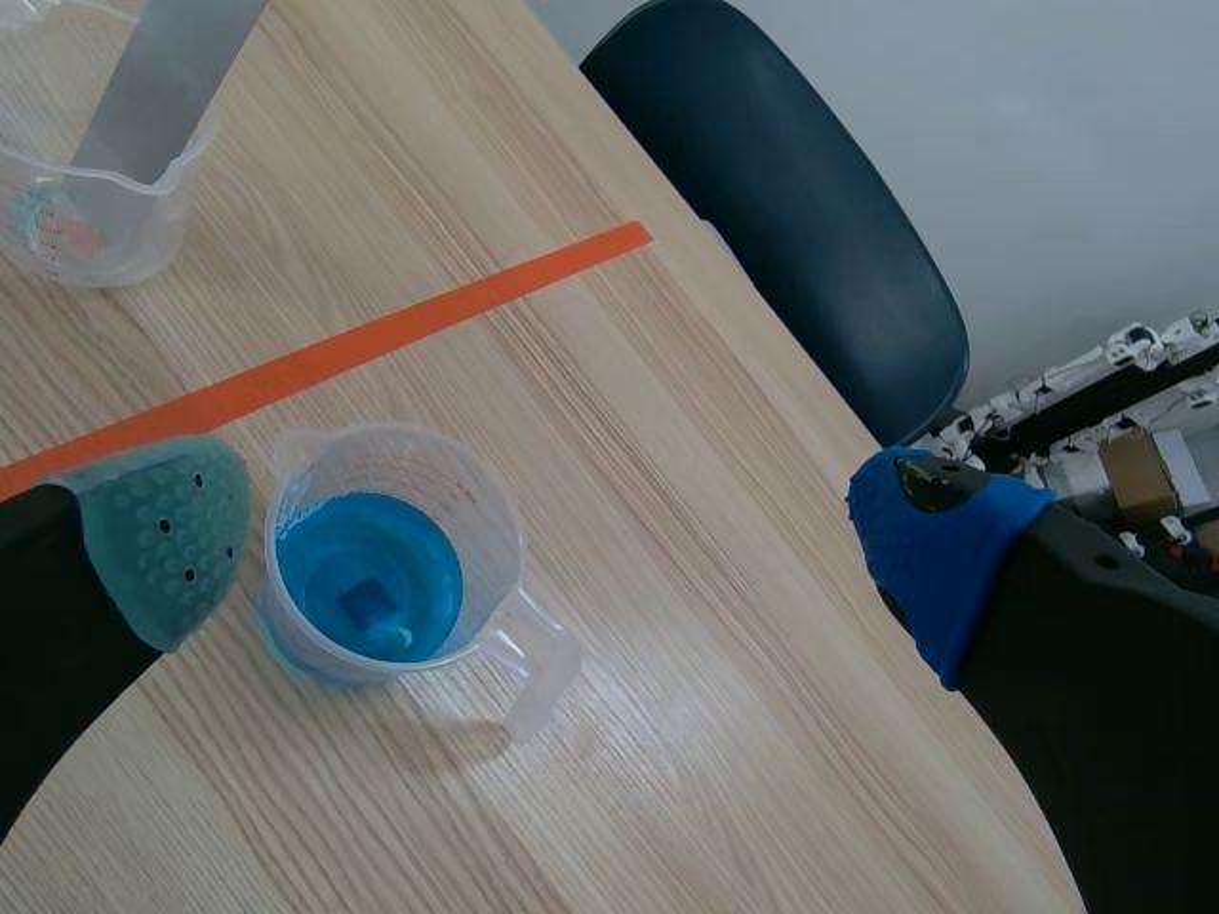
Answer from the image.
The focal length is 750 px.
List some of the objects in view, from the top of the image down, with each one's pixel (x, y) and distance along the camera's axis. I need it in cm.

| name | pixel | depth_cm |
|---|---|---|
| grey metal spatula | [178, 56] | 29.8 |
| dark blue chair | [738, 130] | 61.6 |
| clear plastic measuring cup | [61, 221] | 28.7 |
| orange tape strip | [229, 398] | 34.4 |
| clear plastic measuring cup | [431, 471] | 30.5 |
| brown cardboard box | [1143, 492] | 190.2 |

